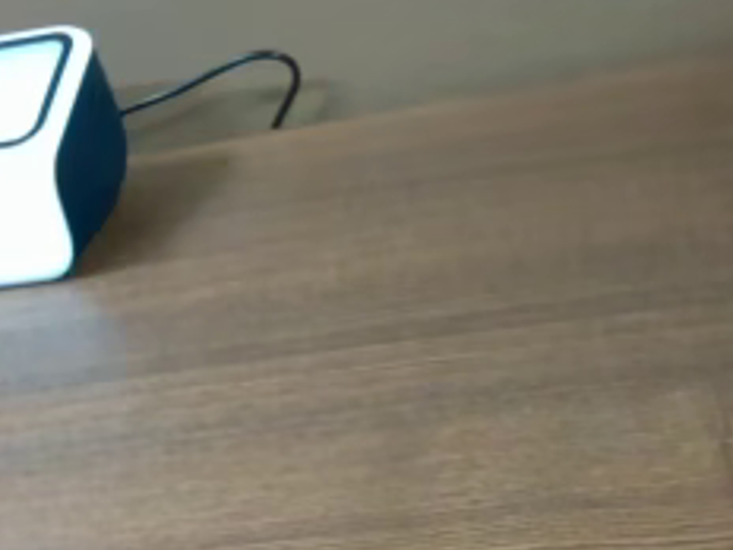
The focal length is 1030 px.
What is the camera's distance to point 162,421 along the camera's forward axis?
1.288 feet

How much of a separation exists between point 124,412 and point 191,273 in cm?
10.1

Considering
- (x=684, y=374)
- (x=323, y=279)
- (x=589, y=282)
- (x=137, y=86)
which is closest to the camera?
(x=684, y=374)

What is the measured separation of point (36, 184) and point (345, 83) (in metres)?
0.201

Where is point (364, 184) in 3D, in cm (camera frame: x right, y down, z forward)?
(0.0, -4.5, 52.4)

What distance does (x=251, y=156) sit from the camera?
1.924 feet

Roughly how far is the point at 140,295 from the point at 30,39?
0.165m

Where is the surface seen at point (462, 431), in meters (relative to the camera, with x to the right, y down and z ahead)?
(0.033, 0.054, 0.347)

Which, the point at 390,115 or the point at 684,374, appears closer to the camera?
the point at 684,374

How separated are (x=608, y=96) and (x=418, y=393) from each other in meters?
0.251

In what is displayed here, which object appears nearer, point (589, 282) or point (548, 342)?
point (548, 342)

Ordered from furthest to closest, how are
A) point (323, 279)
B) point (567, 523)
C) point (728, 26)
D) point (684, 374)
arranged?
point (728, 26), point (323, 279), point (684, 374), point (567, 523)

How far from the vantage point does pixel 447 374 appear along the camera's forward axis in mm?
375

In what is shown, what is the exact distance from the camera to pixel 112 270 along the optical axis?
0.507 meters

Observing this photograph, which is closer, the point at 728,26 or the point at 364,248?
the point at 364,248

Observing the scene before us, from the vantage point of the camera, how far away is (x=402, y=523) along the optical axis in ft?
1.039

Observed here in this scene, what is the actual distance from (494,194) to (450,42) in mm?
145

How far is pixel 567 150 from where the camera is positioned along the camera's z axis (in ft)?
1.668

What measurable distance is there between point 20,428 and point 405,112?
0.286 m

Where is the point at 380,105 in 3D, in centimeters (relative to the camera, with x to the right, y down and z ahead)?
(0.9, -9.9, 61.6)

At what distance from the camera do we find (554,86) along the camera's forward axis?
577 millimetres

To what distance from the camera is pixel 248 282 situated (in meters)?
0.466

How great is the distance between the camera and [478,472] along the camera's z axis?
0.329 m
